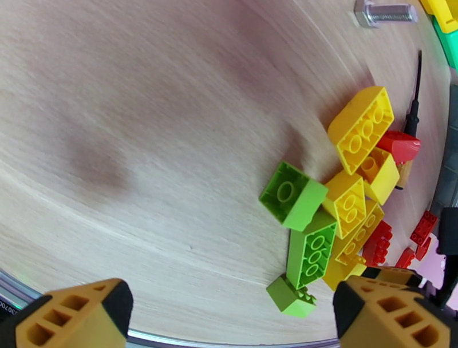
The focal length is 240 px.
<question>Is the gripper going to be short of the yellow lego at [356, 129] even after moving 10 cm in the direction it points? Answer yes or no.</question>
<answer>No</answer>
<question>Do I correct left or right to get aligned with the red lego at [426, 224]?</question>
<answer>Should be right.</answer>
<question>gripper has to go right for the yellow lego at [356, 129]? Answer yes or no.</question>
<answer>Yes</answer>
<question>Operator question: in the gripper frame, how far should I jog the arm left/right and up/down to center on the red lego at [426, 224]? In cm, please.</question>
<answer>The in-plane displacement from the gripper axis to the red lego at [426, 224] amounts to 35.5 cm right and 13.3 cm down.</answer>
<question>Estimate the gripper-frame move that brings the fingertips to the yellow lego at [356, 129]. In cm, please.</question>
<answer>Shift 8.4 cm right, 4.7 cm up and 8.6 cm forward.</answer>
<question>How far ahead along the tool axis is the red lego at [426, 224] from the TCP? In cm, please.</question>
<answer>18.1 cm in the pointing direction.</answer>
